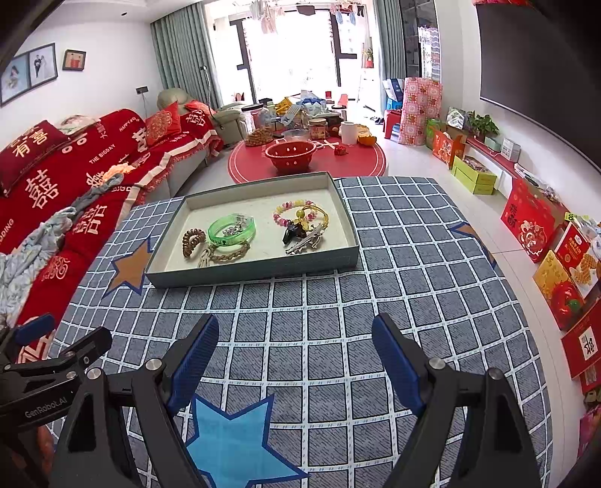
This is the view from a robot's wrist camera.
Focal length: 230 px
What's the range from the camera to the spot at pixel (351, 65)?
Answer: Roughly 3.25 m
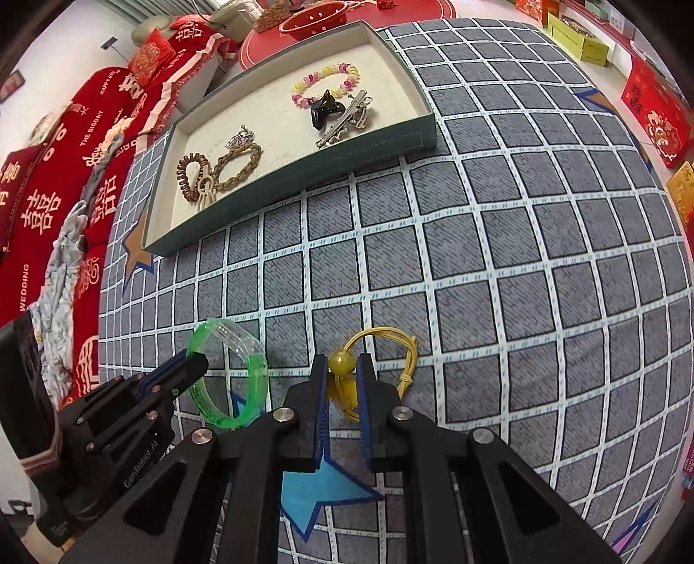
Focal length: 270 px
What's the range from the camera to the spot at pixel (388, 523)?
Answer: Roughly 0.13 m
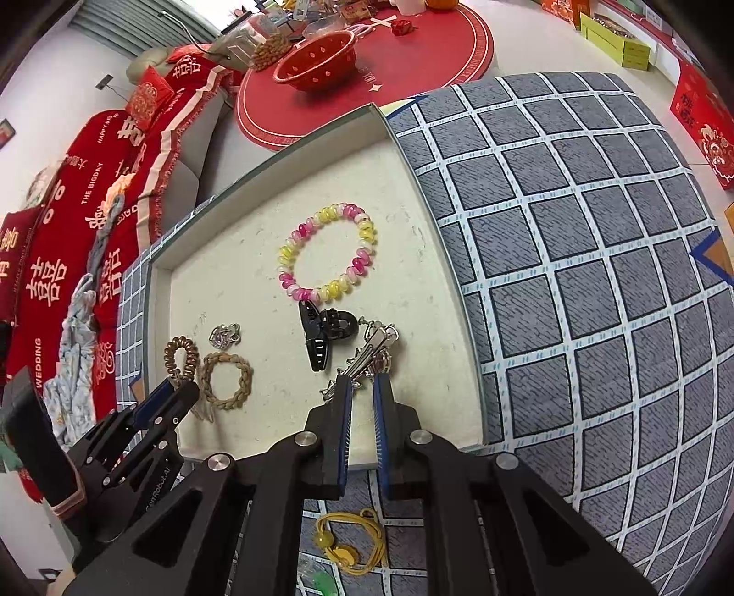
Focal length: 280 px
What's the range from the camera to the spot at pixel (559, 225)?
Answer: Roughly 0.12 m
